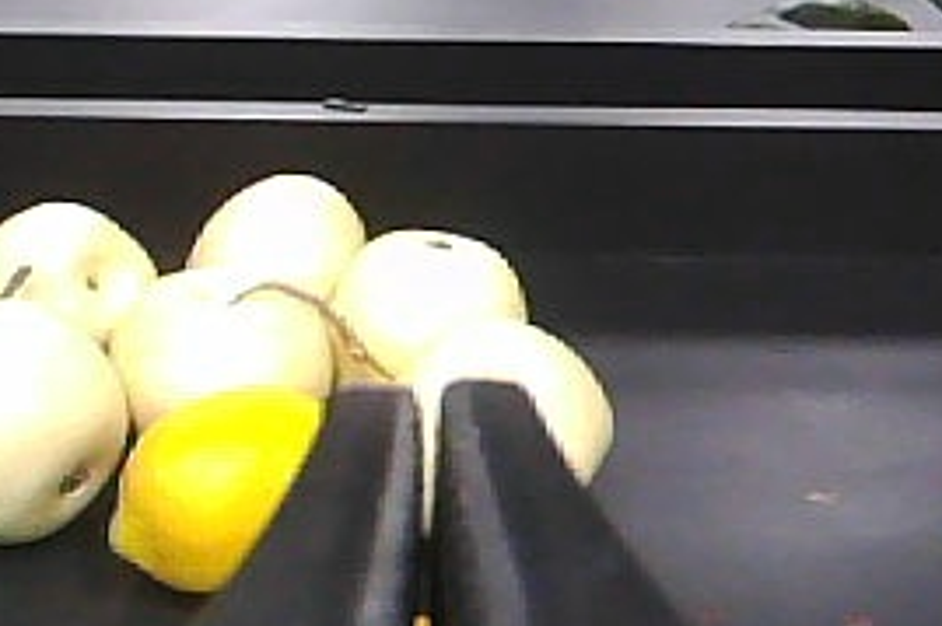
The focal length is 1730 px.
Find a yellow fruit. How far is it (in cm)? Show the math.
Pixel: (208, 473)
Endpoints: (154, 574), (253, 389)
Span in pixels = √((253 - 154)² + (574 - 389)²) = 210 px
True span ≈ 6.7 cm
Distance = focal length · true span / span in pixels = 1730 · 6.7 / 210 = 55.2 cm
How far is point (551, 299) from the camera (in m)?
0.802
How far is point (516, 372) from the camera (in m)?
0.591
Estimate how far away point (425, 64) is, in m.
0.921
